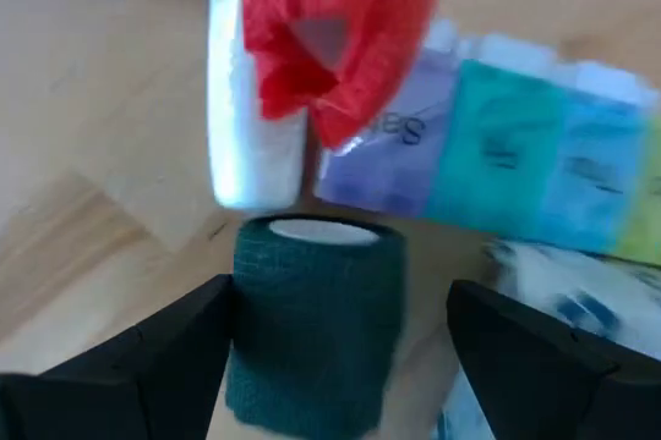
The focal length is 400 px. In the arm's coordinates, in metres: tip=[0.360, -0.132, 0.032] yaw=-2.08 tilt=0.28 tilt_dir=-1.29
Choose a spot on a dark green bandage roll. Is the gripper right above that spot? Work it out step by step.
Dark green bandage roll: at (316, 319)
Spot straight below the gripper: (342, 292)
Gap right in the image ≈ -0.011 m
Gap up in the image ≈ -0.001 m
Image right, in the arm's axes = (cos(yaw), sin(yaw)) = (cos(-2.08), sin(-2.08)) = (-0.487, -0.873)
Image up, in the arm's axes = (-sin(yaw), cos(yaw)) = (0.873, -0.487)
Move = gap right · image right + gap up · image up = -0.011 · (-0.487, -0.873) + (-0.001) · (0.873, -0.487) = (0.004, 0.010) m
Goal = tip + move = (0.360, -0.132) + (0.004, 0.010) = (0.364, -0.122) m
Distance to move = √(0.004² + 0.010²) = 0.011 m
Lined up (within 0.02 m)? 0.011 < 0.02, so yes
